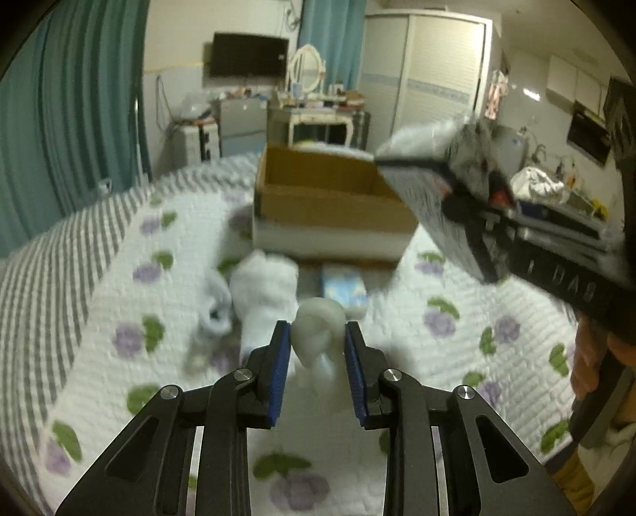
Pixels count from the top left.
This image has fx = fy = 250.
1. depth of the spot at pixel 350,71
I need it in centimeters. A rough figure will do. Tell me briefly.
The depth of the spot at pixel 350,71 is 207 centimeters.
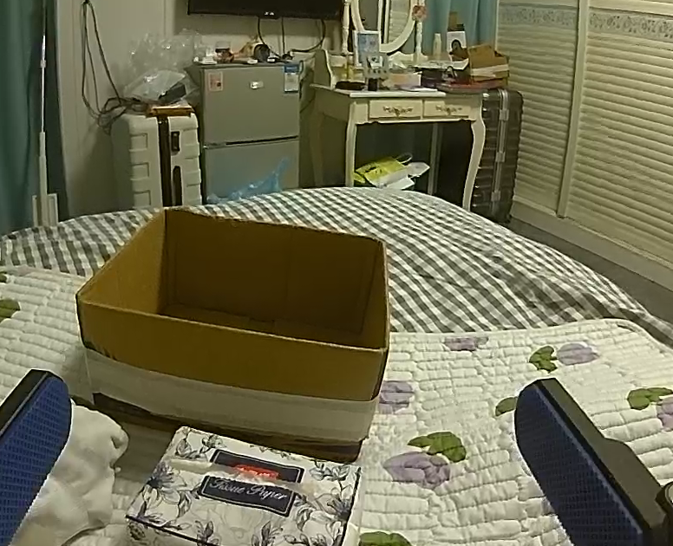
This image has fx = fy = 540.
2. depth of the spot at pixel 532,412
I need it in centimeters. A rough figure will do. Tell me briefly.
The depth of the spot at pixel 532,412 is 11 centimeters.
